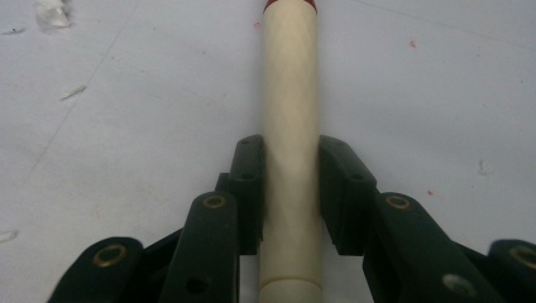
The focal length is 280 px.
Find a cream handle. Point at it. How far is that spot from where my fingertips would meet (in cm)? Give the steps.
Where the fingertips would meet: pixel (289, 167), depth ≈ 11.2 cm
Cream handle: pixel (290, 119), depth ≈ 9.1 cm
Forward = object depth − fingertip depth = 9.1 − 11.2 = -2.1 cm
Right of the fingertips ≈ -0.1 cm
Down from the fingertips ≈ -1.7 cm
Distance = √(forward² + right² + down²) = √((-2.1)² + (-0.1)² + (-1.7)²) = 2.7 cm
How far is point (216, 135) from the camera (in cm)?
11.7
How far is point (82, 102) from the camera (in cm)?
11.9
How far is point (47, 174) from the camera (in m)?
0.109
